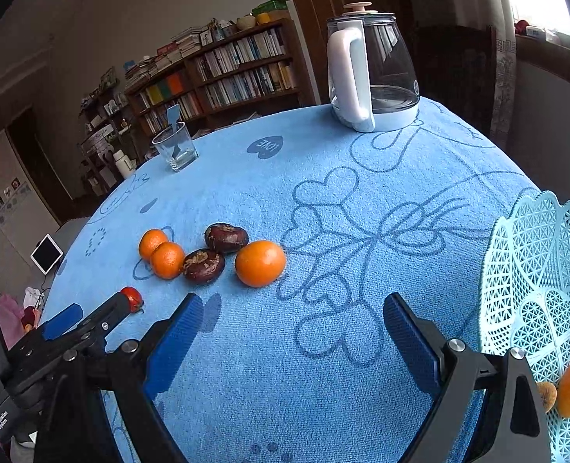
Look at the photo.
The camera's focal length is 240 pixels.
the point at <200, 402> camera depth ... 137mm.
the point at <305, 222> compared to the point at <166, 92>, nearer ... The point at <305, 222>.
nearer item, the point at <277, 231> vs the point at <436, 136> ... The point at <277, 231>.
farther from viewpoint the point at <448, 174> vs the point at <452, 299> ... The point at <448, 174>.
